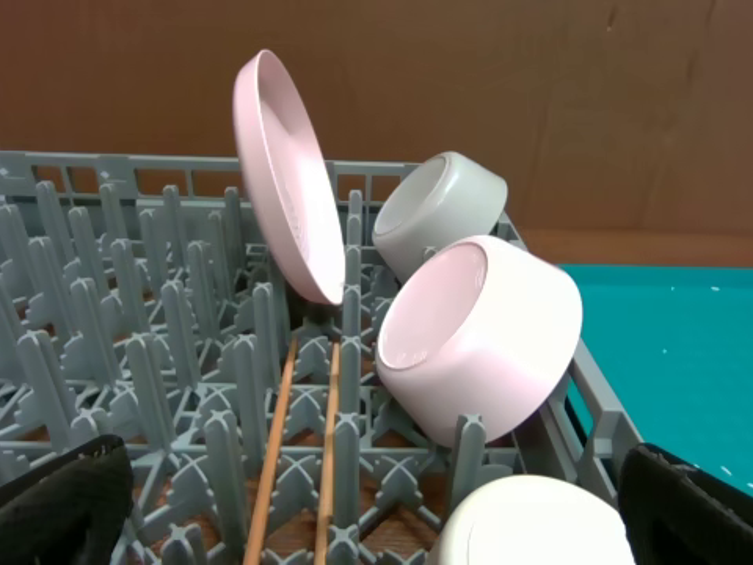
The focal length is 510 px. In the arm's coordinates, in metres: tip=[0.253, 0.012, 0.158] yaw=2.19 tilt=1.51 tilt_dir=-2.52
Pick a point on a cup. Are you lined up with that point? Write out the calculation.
Cup: pixel (526, 526)
Spot straight below the gripper: below the picture
Error right in the picture ≈ 0.050 m
Error up in the picture ≈ 0.034 m
Picture right, in the arm's axes = (cos(yaw), sin(yaw)) = (cos(2.19), sin(2.19)) = (-0.580, 0.814)
Picture up, in the arm's axes = (-sin(yaw), cos(yaw)) = (-0.814, -0.580)
Move = error right * picture right + error up * picture up = 0.050 * (-0.580, 0.814) + 0.034 * (-0.814, -0.580) = (-0.057, 0.021) m
Target = tip + move = (0.253, 0.012) + (-0.057, 0.021) = (0.196, 0.033) m
Length of the move = sqrt((-0.057)^2 + 0.021^2) = 0.061 m
Lined up (within 0.02 m)? 0.061 >= 0.02, so no
